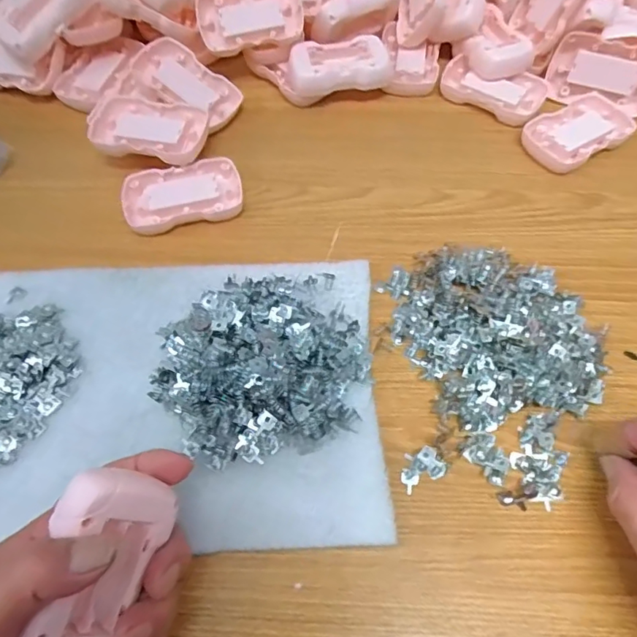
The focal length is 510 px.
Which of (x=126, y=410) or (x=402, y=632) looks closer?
(x=402, y=632)

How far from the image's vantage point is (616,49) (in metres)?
0.426

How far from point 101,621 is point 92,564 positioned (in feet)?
0.185

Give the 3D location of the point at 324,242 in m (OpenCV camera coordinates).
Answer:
(0.005, -0.057, 0.386)

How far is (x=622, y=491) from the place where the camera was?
26.2 centimetres

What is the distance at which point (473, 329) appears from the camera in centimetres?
32.6

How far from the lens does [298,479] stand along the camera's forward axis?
293 mm

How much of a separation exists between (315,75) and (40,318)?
0.954ft

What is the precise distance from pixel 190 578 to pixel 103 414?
0.109m

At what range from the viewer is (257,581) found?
0.273m

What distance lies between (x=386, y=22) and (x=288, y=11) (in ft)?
0.334

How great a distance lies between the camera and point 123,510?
22.9 centimetres

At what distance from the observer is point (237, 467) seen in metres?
0.295

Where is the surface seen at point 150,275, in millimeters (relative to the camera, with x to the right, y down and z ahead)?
(-119, -31, 362)

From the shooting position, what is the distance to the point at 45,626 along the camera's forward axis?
21.3 centimetres

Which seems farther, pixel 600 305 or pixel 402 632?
pixel 600 305

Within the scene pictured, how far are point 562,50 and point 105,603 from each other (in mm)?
524

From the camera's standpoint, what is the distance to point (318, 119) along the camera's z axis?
0.455m

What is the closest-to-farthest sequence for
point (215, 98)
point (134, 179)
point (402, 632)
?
1. point (402, 632)
2. point (134, 179)
3. point (215, 98)

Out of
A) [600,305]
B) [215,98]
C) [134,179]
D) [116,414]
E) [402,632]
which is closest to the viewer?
[402,632]

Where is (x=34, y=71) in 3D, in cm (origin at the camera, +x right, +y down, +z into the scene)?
(-24.9, -21.6, 44.8)

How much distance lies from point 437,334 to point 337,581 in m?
0.157

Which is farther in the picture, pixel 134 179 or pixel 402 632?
pixel 134 179
